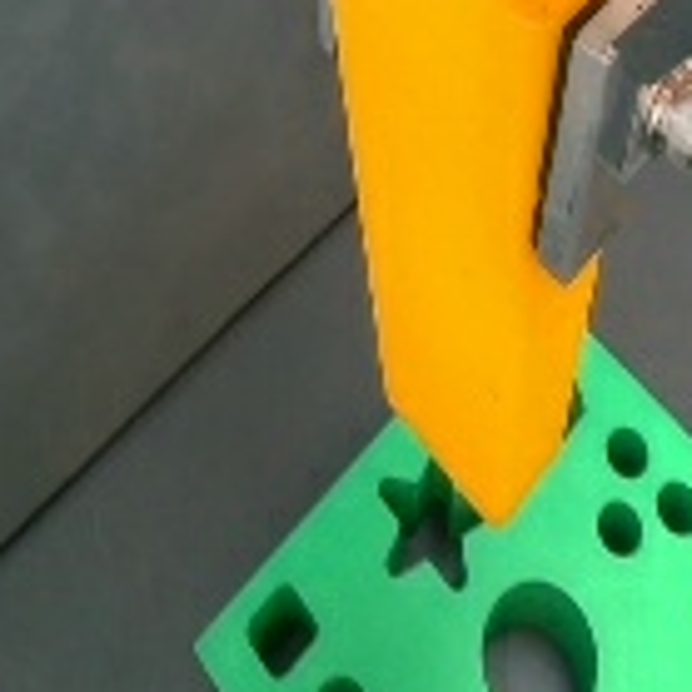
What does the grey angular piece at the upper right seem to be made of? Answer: It seems to be made of metal.
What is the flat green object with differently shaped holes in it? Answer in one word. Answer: Board
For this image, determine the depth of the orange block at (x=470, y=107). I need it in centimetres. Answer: Roughly 12.8 cm
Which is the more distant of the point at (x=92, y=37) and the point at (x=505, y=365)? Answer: The point at (x=92, y=37)
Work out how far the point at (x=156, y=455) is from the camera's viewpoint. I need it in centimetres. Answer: Roughly 45.8 cm
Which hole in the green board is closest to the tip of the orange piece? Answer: The star-shaped hole is right next to the tip of the orange piece.
